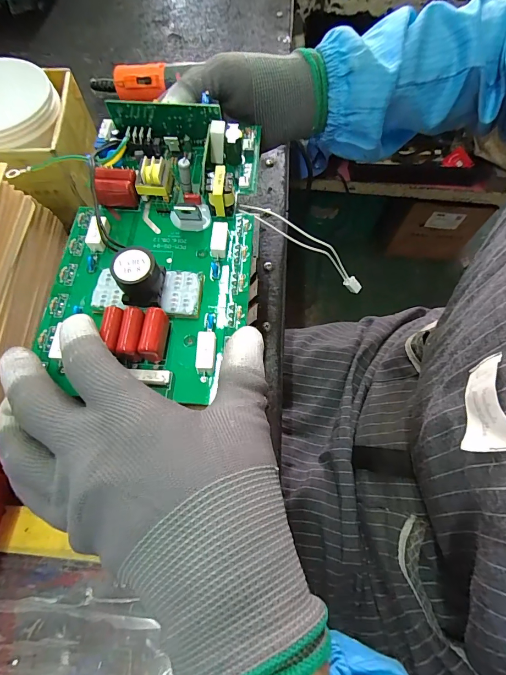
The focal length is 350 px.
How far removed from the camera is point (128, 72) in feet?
1.32

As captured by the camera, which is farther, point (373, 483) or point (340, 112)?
point (373, 483)

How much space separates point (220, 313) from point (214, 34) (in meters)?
0.53

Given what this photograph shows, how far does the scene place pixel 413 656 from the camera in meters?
0.32

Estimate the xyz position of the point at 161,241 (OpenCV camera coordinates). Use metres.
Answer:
(-0.062, -0.065, 0.236)

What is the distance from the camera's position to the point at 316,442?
43.4 centimetres

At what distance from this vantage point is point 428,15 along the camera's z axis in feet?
0.96

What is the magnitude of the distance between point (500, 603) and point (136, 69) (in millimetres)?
565

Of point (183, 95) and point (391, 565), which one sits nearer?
point (183, 95)

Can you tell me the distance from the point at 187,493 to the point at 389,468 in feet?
0.83

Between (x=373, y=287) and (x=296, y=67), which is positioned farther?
(x=373, y=287)

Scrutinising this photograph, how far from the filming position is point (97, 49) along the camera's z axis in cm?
48.6

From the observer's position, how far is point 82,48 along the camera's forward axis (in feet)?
1.58

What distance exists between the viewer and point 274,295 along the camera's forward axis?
13.31 inches

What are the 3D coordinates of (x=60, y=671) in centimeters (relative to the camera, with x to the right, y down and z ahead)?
(-12.2, 21.2, 22.0)

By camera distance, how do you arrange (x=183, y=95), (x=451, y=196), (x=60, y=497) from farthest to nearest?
1. (x=451, y=196)
2. (x=183, y=95)
3. (x=60, y=497)

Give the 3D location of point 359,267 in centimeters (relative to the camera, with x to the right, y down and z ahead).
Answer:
(40.7, -26.6, 132.7)

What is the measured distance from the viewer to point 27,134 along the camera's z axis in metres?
0.26

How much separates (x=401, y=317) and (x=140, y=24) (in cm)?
57.6

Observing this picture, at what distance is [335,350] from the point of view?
0.46 m

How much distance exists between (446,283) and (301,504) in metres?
1.19

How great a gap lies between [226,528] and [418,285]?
1.37 metres

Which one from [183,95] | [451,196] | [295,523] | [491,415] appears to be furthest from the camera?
[451,196]
